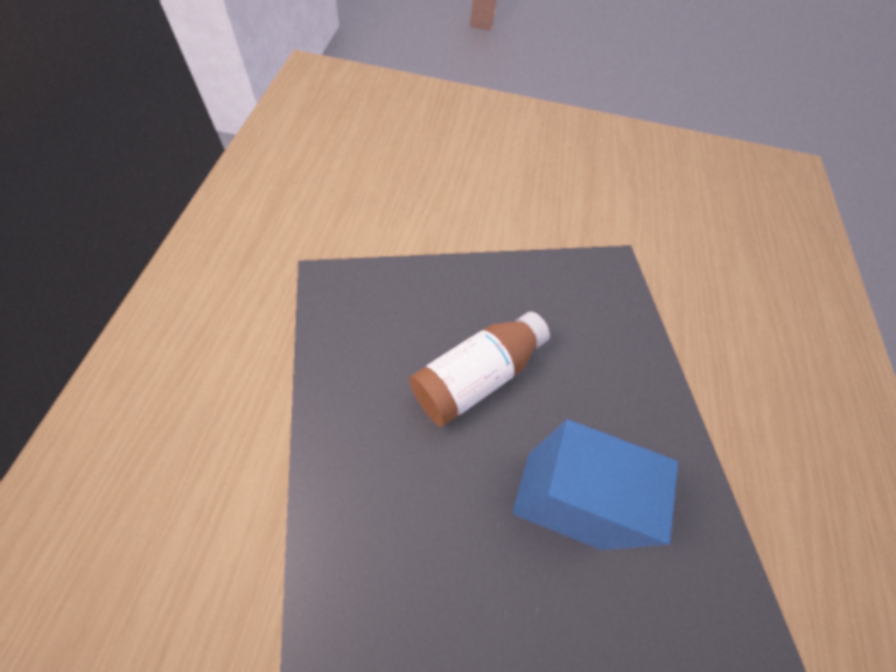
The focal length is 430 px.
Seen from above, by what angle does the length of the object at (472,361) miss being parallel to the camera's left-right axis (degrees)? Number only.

37

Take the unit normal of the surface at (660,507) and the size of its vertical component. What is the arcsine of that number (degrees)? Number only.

90

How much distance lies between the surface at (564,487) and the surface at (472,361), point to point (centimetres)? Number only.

12

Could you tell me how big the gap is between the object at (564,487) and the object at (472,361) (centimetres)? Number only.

5

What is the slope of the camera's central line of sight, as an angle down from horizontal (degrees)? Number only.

61

